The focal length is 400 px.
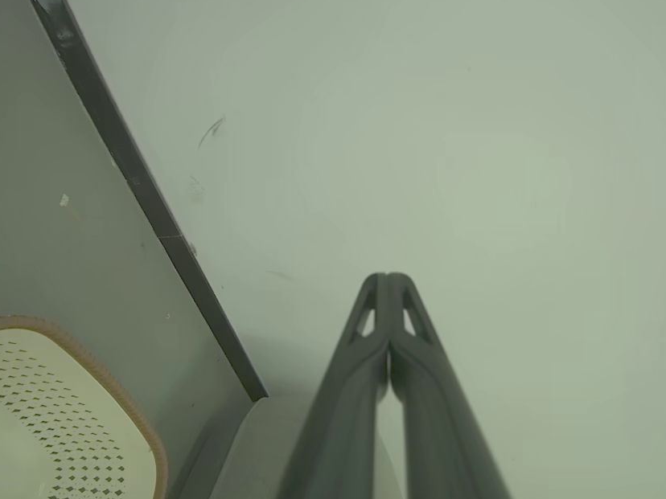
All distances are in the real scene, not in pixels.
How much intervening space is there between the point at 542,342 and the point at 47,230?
739mm

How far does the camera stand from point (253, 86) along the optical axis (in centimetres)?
50.5

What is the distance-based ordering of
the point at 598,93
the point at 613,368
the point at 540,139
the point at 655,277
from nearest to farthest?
1. the point at 598,93
2. the point at 540,139
3. the point at 655,277
4. the point at 613,368

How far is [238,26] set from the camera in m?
0.467

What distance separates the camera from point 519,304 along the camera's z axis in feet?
1.988

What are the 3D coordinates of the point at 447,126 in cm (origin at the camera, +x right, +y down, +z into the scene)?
(14.5, -15.6, 47.5)

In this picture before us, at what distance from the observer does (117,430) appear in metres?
0.436

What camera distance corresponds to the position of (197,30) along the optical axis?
480 millimetres

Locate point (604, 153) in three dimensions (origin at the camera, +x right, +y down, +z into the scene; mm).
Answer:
(340, -120, 440)

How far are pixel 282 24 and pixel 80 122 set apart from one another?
310mm

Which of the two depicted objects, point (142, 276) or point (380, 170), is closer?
point (380, 170)

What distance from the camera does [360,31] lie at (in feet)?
1.435

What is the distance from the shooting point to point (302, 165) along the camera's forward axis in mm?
556

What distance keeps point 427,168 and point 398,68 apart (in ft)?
0.440

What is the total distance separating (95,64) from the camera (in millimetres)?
532

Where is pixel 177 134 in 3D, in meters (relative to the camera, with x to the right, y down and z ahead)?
(-0.214, -0.160, 0.570)

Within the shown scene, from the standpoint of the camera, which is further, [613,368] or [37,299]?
[613,368]

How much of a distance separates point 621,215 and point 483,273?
210 mm

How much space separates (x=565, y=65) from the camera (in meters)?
0.400

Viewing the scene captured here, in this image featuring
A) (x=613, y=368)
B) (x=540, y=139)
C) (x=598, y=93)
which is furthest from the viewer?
(x=613, y=368)

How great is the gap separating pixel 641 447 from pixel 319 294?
748mm

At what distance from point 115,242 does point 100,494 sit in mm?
317

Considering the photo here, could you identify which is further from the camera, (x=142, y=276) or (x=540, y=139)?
(x=142, y=276)
